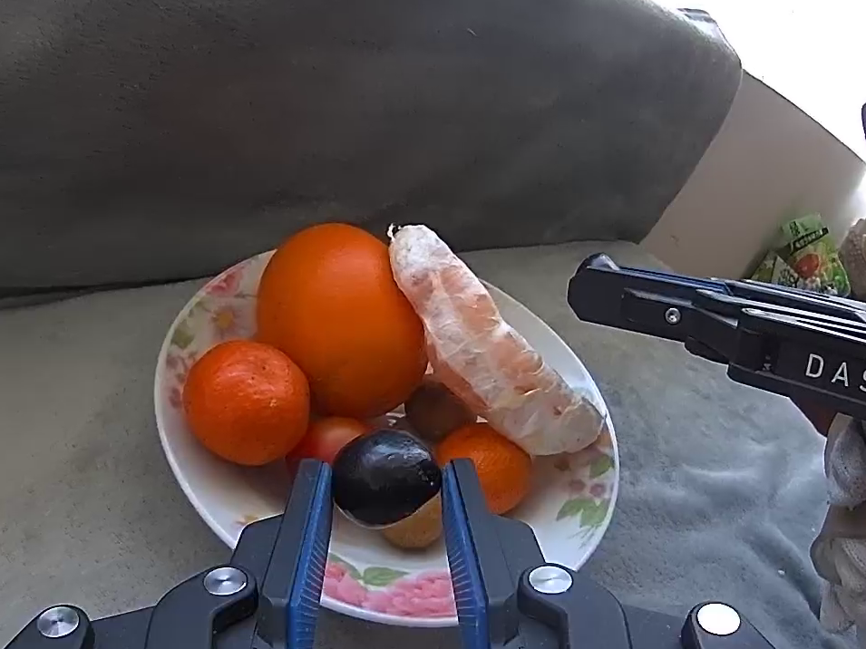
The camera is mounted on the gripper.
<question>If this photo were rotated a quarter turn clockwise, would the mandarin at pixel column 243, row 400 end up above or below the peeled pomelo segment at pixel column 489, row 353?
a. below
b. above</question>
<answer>b. above</answer>
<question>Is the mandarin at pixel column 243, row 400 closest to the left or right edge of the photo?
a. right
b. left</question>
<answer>b. left</answer>
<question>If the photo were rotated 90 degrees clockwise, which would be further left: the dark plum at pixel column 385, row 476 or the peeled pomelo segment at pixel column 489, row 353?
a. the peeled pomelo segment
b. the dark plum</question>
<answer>b. the dark plum</answer>
